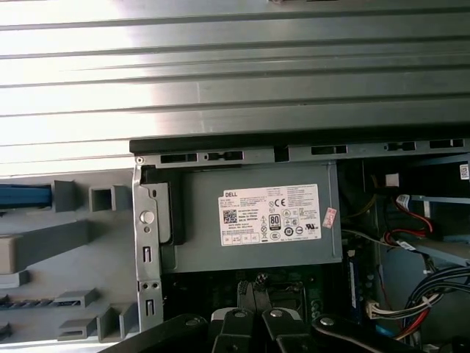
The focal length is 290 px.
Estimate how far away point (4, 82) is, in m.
0.380
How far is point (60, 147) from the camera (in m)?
0.379
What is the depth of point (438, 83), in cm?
38.9
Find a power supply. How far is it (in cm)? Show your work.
Pixel: (258, 220)
Endpoints: (184, 220), (331, 212)
Apparent span = sqrt((331 - 184)^2 + (220 - 212)^2) = 147 px
True span: about 11.3 cm
Depth = focal length * true span / apparent span = 290 * 11.3 / 147 = 22.3 cm
